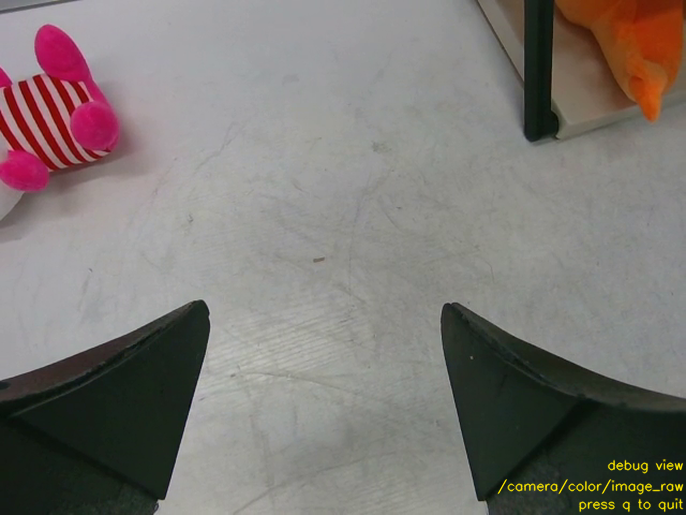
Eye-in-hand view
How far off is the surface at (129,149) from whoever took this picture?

roughly 15.8 inches

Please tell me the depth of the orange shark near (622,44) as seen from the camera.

roughly 14.8 inches

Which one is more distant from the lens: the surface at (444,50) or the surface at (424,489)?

the surface at (444,50)

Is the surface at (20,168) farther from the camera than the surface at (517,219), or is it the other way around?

the surface at (517,219)

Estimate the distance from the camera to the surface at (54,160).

roughly 13.8 inches

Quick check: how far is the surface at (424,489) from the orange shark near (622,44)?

roughly 16.7 inches

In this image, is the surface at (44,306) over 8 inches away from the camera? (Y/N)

Y

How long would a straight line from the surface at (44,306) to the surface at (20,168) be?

roughly 4.5 inches

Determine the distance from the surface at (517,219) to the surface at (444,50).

roughly 8.0 inches

